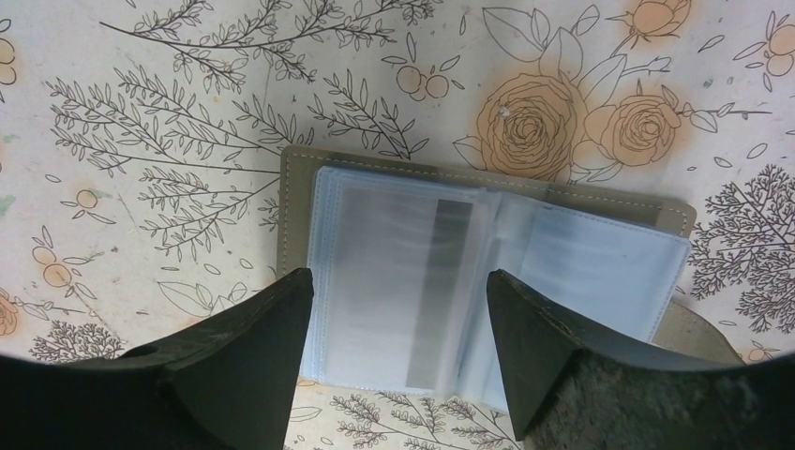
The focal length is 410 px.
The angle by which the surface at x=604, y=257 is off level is 15°.
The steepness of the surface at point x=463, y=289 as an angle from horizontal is 15°.
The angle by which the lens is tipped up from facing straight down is 19°.
